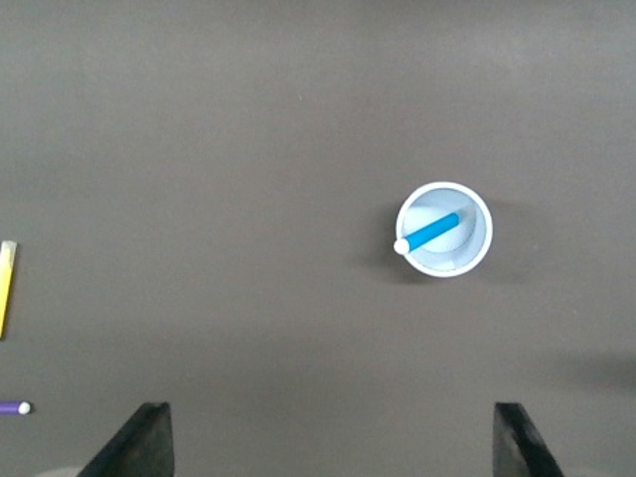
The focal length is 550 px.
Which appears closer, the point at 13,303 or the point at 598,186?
the point at 598,186

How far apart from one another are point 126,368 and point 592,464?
0.57 metres

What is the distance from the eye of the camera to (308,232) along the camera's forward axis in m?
0.64

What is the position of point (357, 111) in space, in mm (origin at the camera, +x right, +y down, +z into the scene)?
(45, -142, 606)

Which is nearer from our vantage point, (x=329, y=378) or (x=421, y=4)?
(x=421, y=4)

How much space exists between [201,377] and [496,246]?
389 millimetres

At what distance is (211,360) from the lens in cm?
68.6

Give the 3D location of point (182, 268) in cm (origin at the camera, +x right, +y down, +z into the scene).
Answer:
(-16.3, 3.6, 67.5)

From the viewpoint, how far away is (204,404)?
69.6 cm

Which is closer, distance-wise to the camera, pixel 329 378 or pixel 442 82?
pixel 442 82

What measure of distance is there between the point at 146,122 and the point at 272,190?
0.17 metres

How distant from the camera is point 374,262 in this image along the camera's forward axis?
24.72 inches

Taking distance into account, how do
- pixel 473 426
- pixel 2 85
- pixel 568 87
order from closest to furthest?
pixel 568 87, pixel 473 426, pixel 2 85

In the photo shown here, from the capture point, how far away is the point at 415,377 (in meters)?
0.64

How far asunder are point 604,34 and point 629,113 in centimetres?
8.7

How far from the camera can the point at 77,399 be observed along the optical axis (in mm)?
730

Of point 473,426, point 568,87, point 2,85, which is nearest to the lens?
point 568,87

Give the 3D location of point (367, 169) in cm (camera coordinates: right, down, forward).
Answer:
(5.6, -7.8, 61.3)

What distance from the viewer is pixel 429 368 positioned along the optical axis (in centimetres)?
63.4

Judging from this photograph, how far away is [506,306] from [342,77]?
316 millimetres

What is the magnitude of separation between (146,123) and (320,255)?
0.841 feet

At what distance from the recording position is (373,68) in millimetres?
596

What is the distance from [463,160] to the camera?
59.2 cm
